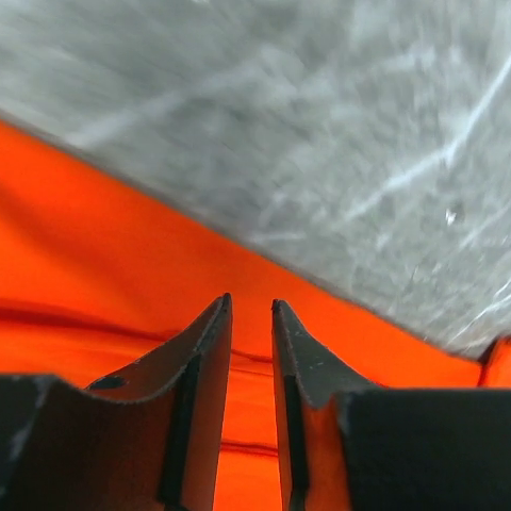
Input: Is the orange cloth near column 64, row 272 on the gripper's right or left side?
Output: left
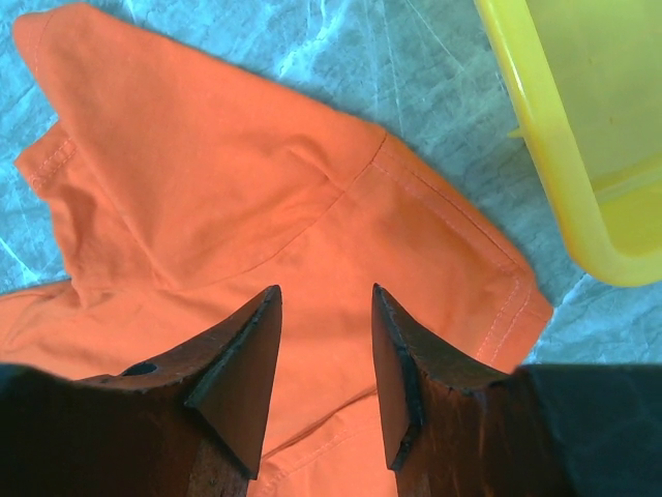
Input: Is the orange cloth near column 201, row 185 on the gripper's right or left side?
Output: left
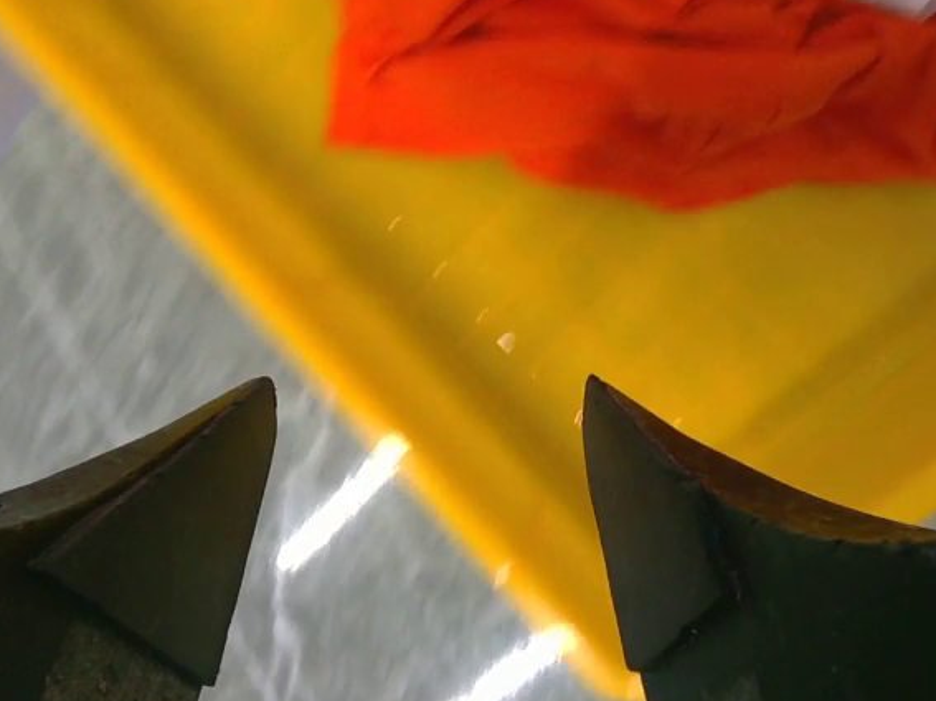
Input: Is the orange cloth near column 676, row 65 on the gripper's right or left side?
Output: right
